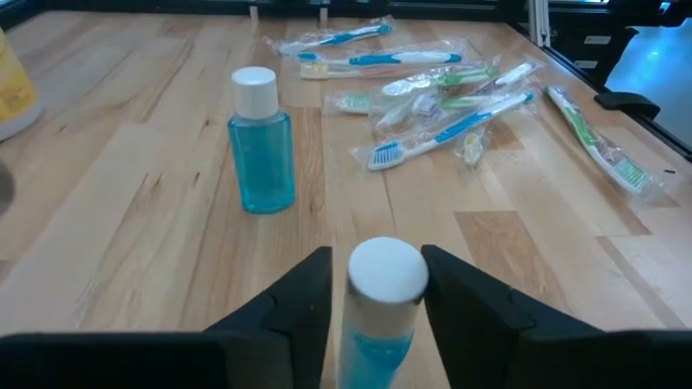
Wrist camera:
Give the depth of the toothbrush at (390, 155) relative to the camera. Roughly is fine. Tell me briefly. About 27 cm.
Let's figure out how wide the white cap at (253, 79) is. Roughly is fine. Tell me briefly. Probably around 2 cm.
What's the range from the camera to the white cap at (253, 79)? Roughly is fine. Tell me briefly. 18 cm or so.
